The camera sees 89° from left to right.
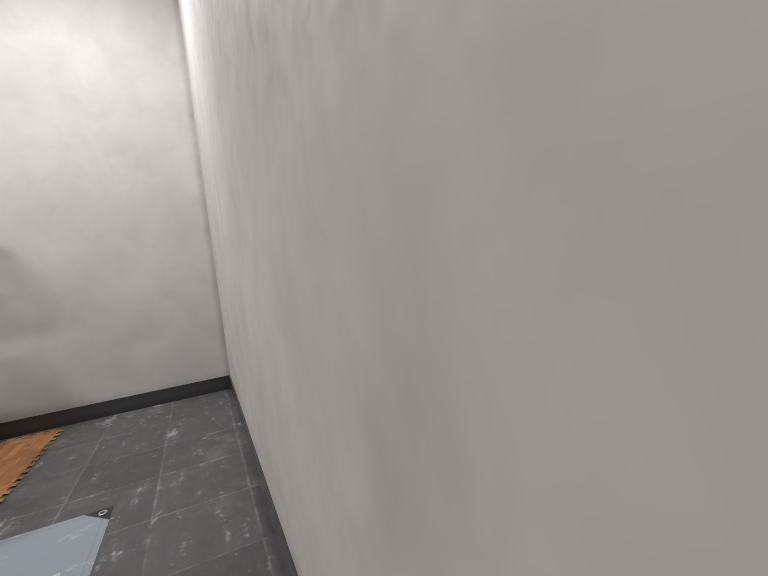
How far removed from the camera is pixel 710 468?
0.338ft

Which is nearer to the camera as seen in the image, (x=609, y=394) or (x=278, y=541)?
(x=609, y=394)

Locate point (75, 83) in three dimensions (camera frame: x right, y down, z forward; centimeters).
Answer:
(-169.9, -112.6, 217.0)

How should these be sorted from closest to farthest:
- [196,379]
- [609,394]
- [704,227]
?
[704,227], [609,394], [196,379]

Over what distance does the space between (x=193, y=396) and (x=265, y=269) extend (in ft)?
6.980

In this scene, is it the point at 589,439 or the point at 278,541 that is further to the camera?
the point at 278,541

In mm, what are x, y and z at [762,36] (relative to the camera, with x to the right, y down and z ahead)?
(80, -53, 83)

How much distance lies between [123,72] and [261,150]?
7.714ft

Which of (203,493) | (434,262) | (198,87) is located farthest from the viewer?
(198,87)

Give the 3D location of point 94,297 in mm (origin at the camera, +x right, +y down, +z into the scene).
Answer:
(-1644, 54, 2237)

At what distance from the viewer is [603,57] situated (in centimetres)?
11.4

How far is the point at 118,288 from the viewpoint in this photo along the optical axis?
7.498 feet

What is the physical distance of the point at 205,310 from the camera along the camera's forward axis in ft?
8.160

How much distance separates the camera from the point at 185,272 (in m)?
2.432

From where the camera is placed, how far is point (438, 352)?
217 millimetres

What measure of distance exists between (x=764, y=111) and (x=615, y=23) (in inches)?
1.86

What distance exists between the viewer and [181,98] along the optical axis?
239.3 centimetres

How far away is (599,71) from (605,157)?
2.5 centimetres

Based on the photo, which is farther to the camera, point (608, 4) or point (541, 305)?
point (541, 305)

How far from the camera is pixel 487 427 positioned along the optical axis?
186 mm

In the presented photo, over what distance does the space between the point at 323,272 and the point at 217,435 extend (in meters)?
1.773

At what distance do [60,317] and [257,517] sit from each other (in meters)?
1.781

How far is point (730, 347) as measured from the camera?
9.6 cm
